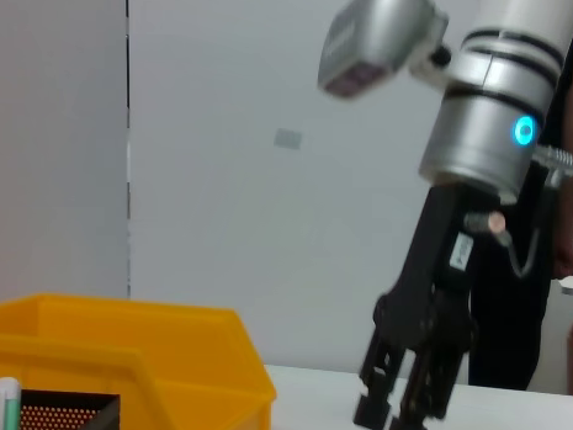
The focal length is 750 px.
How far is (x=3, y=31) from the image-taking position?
67.4cm

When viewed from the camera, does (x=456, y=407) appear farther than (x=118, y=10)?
No

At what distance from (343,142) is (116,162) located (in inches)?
10.46

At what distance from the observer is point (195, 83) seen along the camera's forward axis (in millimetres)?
877

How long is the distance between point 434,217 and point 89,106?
0.475 metres

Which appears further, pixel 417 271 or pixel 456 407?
pixel 456 407

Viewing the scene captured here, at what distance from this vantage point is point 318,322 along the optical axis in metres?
0.865

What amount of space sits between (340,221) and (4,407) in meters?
0.528

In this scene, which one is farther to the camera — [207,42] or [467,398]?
[207,42]

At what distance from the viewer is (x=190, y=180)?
2.913ft

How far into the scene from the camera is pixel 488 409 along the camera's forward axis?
2.415ft

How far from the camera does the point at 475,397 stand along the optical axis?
2.531 feet

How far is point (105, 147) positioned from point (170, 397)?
37.4cm

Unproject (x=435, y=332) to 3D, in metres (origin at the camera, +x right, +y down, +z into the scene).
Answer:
(0.088, 0.069, 0.449)

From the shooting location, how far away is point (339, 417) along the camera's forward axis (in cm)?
69.9

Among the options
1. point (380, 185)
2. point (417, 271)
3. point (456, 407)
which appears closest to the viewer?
point (417, 271)

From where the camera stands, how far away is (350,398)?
2.479 ft

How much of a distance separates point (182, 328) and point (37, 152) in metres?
0.271

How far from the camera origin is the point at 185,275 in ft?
2.954

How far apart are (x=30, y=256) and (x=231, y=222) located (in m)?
0.247

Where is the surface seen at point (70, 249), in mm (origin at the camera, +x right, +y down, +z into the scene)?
(-229, 37, 788)

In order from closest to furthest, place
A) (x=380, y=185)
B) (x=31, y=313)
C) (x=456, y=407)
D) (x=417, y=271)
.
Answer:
(x=417, y=271) → (x=31, y=313) → (x=456, y=407) → (x=380, y=185)

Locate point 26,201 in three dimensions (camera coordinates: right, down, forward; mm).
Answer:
(-250, -13, 712)
